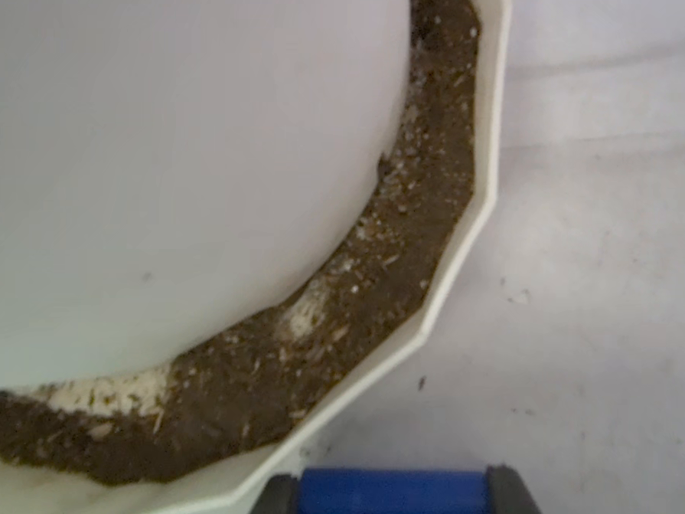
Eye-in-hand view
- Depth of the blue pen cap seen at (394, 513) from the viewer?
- 93 millimeters or so.
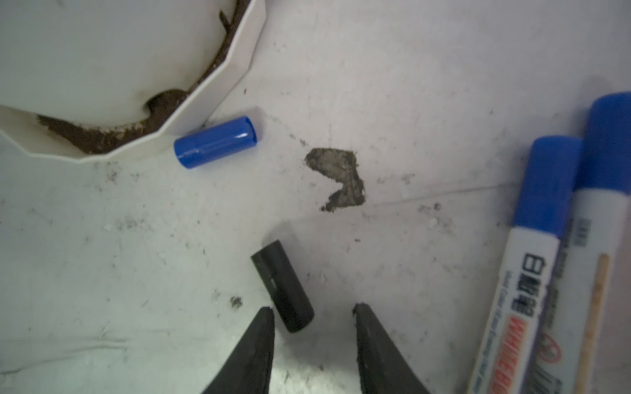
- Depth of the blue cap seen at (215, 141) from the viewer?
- 97 millimeters or so.
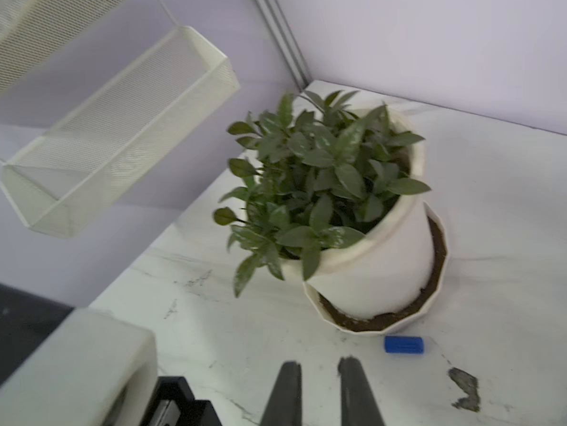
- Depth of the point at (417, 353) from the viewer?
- 281 millimeters or so.
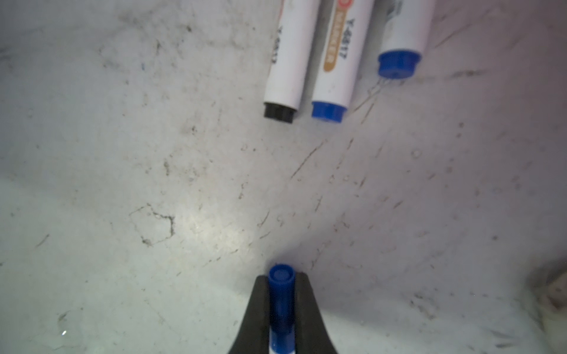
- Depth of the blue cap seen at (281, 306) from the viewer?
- 85 millimeters or so.
